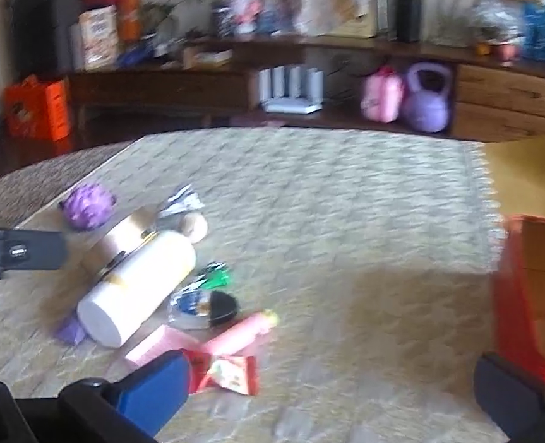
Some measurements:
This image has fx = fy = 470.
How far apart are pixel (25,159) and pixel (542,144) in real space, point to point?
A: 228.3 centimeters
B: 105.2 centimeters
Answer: A
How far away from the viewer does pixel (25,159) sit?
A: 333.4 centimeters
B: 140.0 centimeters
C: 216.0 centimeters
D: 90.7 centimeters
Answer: C
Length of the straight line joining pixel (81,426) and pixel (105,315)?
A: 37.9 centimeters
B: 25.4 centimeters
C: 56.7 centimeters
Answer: B
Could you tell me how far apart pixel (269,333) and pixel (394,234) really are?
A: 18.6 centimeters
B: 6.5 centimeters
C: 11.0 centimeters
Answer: A
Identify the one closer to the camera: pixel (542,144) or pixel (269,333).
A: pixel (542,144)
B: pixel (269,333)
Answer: B
